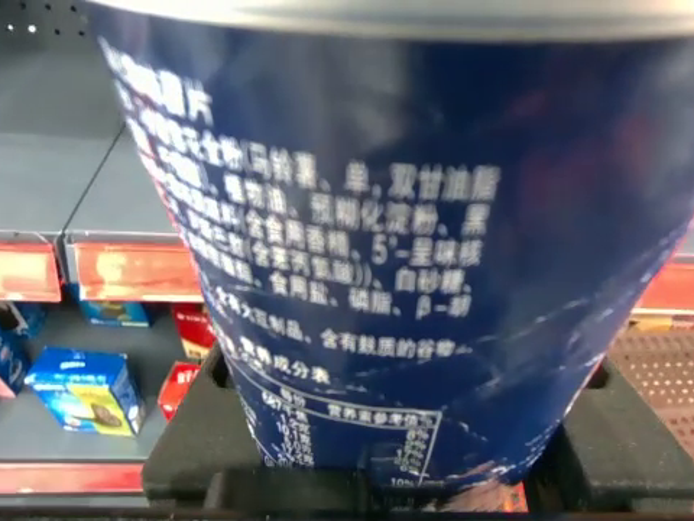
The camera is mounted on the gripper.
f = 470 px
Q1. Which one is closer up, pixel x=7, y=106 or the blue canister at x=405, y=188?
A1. the blue canister at x=405, y=188

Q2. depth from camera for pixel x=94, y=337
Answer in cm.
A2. 68.0cm

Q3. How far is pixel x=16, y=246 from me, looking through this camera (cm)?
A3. 31.1cm

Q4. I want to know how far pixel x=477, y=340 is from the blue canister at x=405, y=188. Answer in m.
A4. 0.020m

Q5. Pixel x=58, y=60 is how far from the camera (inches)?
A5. 18.7in

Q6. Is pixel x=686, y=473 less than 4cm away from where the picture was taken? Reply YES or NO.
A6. NO

